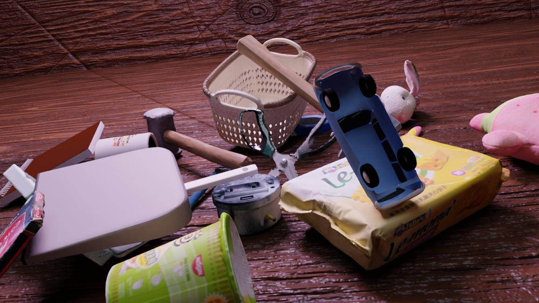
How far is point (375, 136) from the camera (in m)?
0.407
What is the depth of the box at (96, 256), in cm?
55.5
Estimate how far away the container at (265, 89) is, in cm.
85.6
